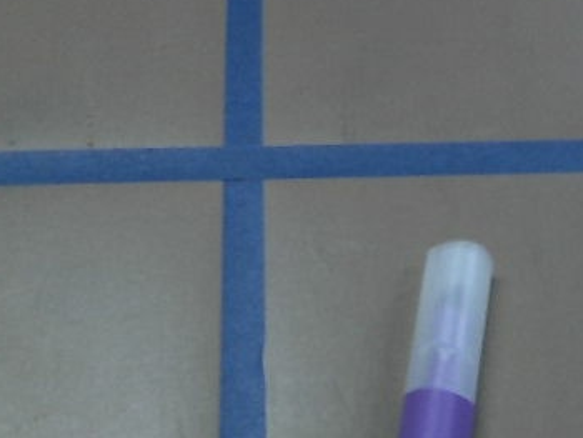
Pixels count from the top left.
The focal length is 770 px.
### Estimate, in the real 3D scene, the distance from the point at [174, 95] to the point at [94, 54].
2.6 cm.

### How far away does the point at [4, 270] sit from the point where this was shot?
19.0 cm.

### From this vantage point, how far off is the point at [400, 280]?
18.3 cm.

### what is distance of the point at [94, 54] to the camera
22.0 cm.

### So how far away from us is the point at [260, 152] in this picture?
20.2 cm.

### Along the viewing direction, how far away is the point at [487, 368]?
17.2 cm.

